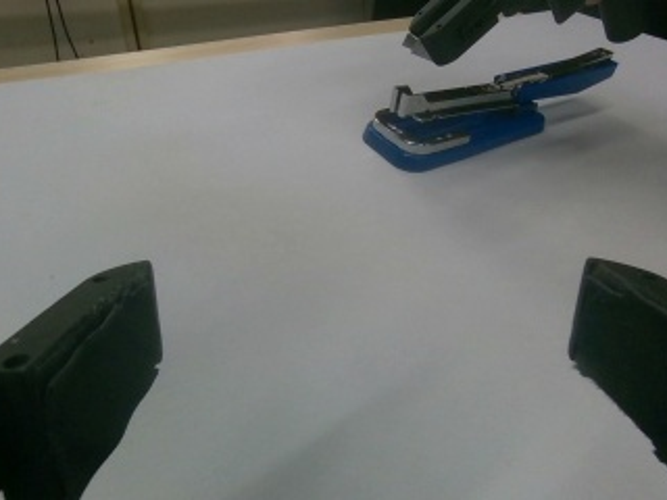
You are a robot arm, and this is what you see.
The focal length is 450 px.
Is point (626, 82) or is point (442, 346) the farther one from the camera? Farther: point (626, 82)
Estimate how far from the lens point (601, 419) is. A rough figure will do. 17 centimetres.
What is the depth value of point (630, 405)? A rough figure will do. Close to 8 centimetres.
